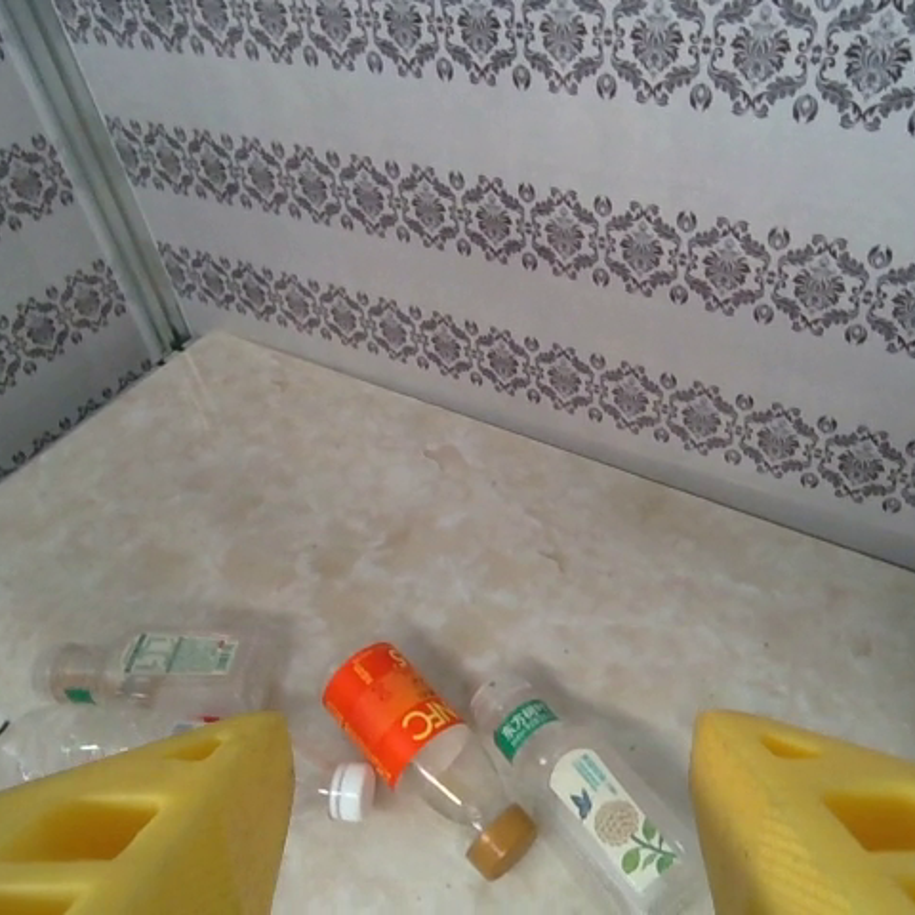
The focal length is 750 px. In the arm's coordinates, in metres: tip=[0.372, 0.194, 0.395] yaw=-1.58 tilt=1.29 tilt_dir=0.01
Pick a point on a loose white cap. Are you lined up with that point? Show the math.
Loose white cap: at (347, 793)
Spot straight below the gripper: below the picture
Offset right in the picture ≈ -0.107 m
Offset up in the picture ≈ 0.147 m
Picture right, in the arm's axes = (cos(yaw), sin(yaw)) = (cos(-1.58), sin(-1.58)) = (-0.009, -1.000)
Picture up, in the arm's axes = (-sin(yaw), cos(yaw)) = (1.000, -0.009)
Move = offset right · picture right + offset up · picture up = -0.107 · (-0.009, -1.000) + 0.147 · (1.000, -0.009) = (0.148, 0.106) m
Goal = tip + move = (0.372, 0.194) + (0.148, 0.106) = (0.520, 0.300) m
Distance to move = √(0.148² + 0.106²) = 0.182 m
Lined up (within 0.02 m)? 0.182 ≥ 0.02, so no
